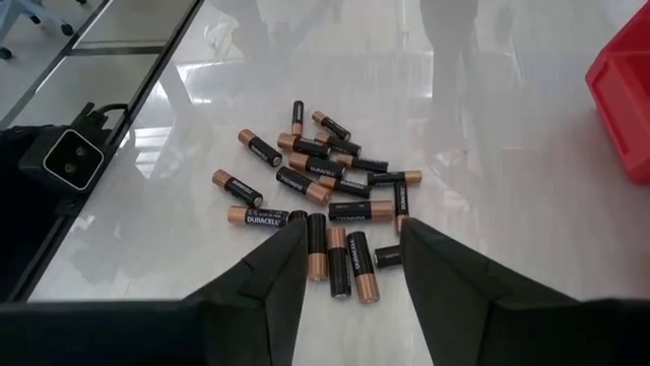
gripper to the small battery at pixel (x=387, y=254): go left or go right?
right
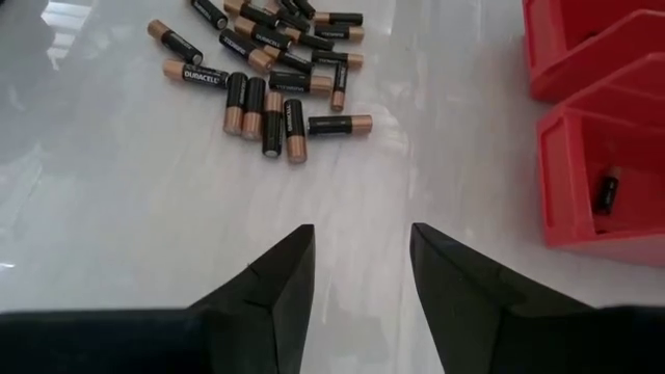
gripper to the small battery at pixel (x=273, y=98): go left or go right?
left
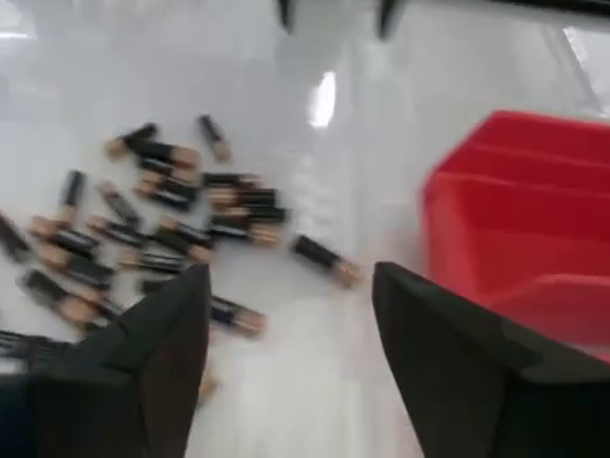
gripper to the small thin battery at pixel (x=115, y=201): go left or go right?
left
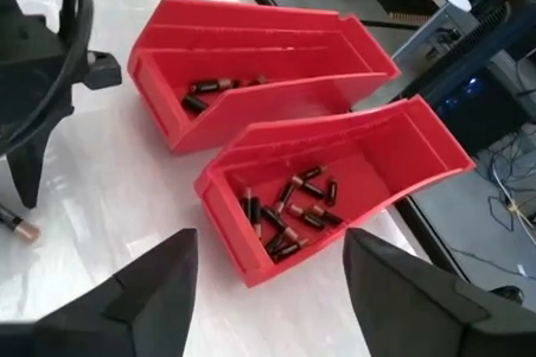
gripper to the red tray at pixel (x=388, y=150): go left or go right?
right
